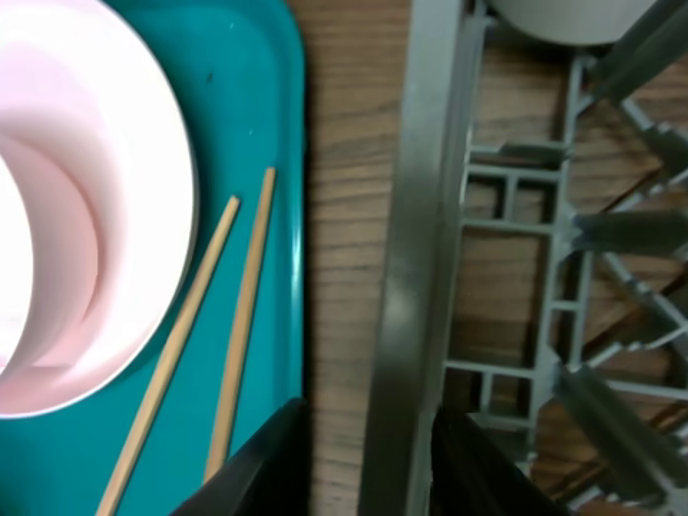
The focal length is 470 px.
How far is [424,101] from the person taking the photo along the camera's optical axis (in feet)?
0.28

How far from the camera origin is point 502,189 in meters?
0.17

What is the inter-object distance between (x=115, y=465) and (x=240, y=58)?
18.8 cm

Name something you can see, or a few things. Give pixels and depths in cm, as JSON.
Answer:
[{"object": "rack", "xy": [407, 215], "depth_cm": 8.6}]

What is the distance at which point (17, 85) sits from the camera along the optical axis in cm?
21.6

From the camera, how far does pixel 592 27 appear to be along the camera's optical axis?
0.14 m

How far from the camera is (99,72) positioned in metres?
0.20

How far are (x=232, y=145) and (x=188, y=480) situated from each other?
0.15m

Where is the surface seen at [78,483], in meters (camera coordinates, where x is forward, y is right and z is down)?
(0.221, -0.123, 0.105)

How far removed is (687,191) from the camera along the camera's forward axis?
157 mm

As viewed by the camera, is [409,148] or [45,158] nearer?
[409,148]

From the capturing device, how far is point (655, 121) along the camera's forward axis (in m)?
0.16

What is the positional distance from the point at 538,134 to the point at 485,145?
0.02 metres

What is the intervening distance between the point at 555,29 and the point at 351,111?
0.08 m

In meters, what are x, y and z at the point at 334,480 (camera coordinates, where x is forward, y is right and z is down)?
(0.197, -0.004, 0.094)

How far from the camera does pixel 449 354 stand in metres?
0.18
